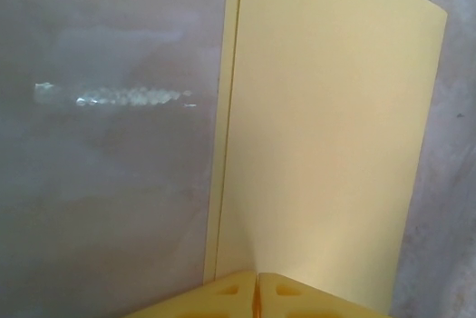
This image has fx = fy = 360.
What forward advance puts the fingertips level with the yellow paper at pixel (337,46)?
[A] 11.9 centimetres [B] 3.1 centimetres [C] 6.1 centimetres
[B] 3.1 centimetres
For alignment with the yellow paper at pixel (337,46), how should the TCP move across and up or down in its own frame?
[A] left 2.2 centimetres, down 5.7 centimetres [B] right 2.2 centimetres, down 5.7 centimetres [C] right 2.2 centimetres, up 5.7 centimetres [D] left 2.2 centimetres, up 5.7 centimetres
[C] right 2.2 centimetres, up 5.7 centimetres
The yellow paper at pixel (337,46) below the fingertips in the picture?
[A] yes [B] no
[B] no
